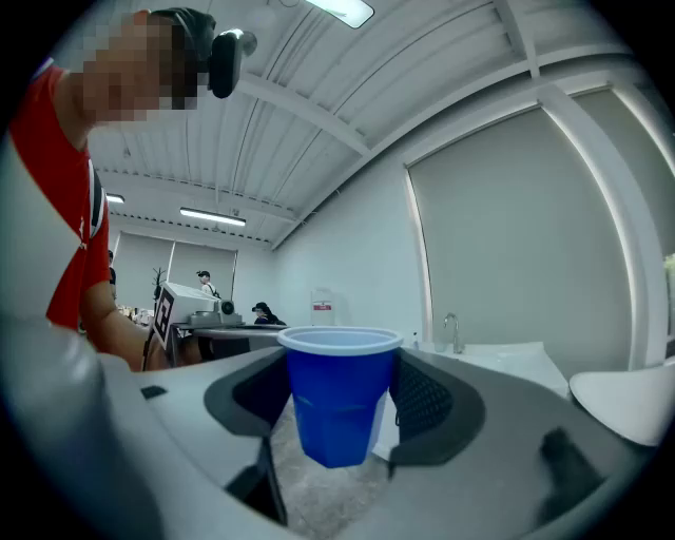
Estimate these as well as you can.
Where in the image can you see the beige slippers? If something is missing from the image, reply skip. skip
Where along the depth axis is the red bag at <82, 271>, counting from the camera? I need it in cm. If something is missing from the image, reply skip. skip
Tell me the distance between the camera and the spot at pixel <334, 182>. I need it in cm. Approx. 194cm.
